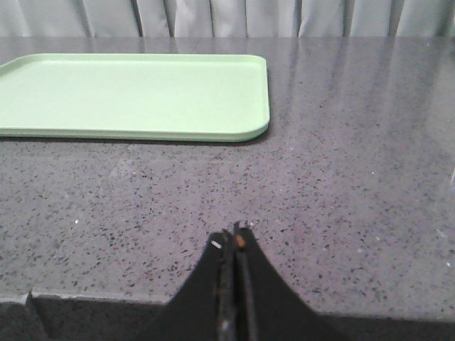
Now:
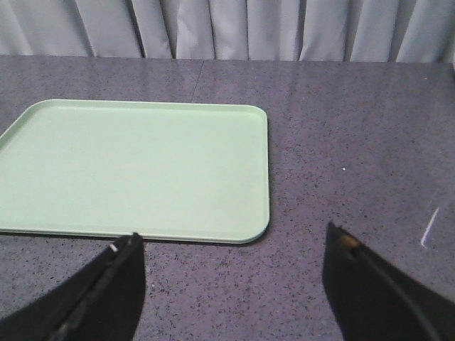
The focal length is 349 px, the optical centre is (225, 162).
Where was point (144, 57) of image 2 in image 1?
[142, 36]
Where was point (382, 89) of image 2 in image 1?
[384, 50]
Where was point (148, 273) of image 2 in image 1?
[130, 164]
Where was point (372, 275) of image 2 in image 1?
on the gripper
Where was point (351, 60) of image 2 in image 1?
[351, 35]
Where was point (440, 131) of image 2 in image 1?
[449, 73]
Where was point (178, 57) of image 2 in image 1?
[176, 36]
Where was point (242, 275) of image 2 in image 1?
[238, 165]
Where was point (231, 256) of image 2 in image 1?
[226, 153]
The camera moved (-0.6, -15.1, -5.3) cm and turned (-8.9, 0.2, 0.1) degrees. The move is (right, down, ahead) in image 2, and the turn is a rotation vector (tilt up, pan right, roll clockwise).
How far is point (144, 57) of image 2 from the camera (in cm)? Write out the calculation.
Match in image 1: (142, 36)
Lens distortion: small
With the camera's turn undone = (142, 36) rotated by (8.9, -0.2, -0.1) degrees = (134, -29)
Parallax in y = -29 − 57 = -86 px
Pixels from centre = -29 − 162 = -191 px
Depth = (focal length × move down − pixels from centre × move ahead) / parallax = (349 × (-15.1) − (-191) × (-5.3)) / (-86) = (-5269.9 − 1012.3) / (-86) = -6282.2 / (-86) = 73.0 cm
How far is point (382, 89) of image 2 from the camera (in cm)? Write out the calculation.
Match in image 1: (384, 50)
Lens distortion: small
With the camera's turn undone = (384, 50) rotated by (8.9, -0.2, -0.1) degrees = (393, -14)
Parallax in y = -14 − 89 = -103 px
Pixels from centre = -14 − 162 = -176 px
Depth = (focal length × move down − pixels from centre × move ahead) / parallax = (349 × (-15.1) − (-176) × (-5.3)) / (-103) = (-5269.9 − 932.8) / (-103) = -6202.7 / (-103) = 60.2 cm
